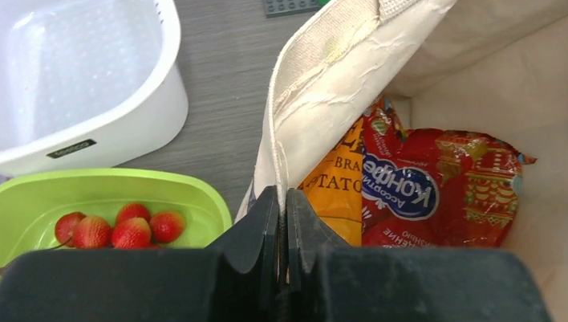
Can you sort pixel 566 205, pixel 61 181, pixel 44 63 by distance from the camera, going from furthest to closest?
pixel 44 63
pixel 61 181
pixel 566 205

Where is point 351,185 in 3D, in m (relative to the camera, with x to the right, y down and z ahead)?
(0.066, 0.024, 0.336)

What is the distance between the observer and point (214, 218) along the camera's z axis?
38.7 cm

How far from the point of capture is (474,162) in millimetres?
337

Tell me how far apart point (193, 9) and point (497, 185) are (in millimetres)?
474

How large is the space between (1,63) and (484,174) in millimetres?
623

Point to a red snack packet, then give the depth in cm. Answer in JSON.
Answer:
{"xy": [449, 189], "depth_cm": 34.3}

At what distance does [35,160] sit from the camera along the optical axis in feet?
1.11

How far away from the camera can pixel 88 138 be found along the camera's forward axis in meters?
0.33

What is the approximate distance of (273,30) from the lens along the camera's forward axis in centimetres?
51.1

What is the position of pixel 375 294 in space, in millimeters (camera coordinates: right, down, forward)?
(9, 12, 32)

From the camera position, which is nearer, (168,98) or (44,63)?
(168,98)

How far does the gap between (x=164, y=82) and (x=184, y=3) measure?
274mm

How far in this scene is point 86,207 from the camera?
416 mm

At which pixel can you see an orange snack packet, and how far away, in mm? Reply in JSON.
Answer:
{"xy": [338, 193], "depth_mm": 336}

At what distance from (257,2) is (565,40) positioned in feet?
1.32

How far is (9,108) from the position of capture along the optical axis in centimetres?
46.1

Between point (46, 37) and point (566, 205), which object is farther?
point (46, 37)

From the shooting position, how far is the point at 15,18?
509 millimetres
